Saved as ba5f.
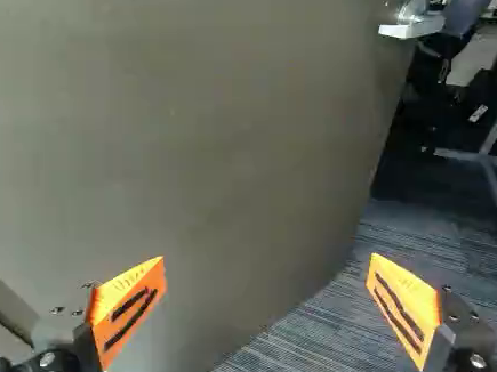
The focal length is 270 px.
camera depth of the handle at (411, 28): 517 millimetres
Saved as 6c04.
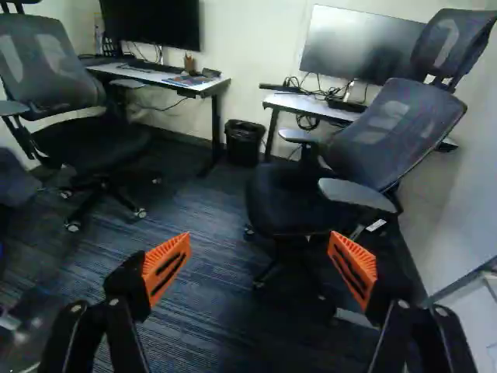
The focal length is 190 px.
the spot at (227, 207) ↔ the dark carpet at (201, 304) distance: 693 millimetres
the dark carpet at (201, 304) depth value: 933 millimetres
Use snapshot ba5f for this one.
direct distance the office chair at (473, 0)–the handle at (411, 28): 1585 millimetres
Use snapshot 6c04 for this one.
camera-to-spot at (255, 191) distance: 850 millimetres
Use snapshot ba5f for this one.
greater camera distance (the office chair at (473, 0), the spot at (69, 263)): The office chair at (473, 0)
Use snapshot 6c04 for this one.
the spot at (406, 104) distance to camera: 651 millimetres
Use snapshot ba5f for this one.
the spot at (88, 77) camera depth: 326 millimetres
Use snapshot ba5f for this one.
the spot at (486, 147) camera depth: 1647 millimetres
